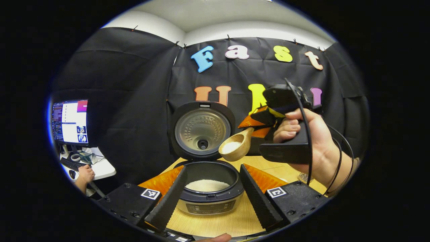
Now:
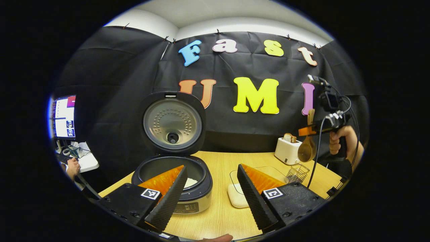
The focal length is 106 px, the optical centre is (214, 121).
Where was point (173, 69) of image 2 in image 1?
[187, 75]
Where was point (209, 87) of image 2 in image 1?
[225, 94]
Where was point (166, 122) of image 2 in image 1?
[197, 130]
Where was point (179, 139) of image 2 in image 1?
[208, 146]
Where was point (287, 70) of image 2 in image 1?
[296, 76]
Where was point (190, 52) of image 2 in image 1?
[203, 58]
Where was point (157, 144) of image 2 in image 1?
[187, 150]
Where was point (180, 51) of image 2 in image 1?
[192, 56]
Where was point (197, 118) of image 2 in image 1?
[227, 126]
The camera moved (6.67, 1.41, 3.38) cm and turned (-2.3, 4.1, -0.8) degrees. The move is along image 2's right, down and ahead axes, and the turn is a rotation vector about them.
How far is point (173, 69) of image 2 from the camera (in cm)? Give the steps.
In image 1: (187, 75)
Lens distortion: too large to triangulate
Estimated depth ≈ 80.3 cm
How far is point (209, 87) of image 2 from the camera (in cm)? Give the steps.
In image 1: (225, 94)
Lens distortion: too large to triangulate
Estimated depth ≈ 76.8 cm
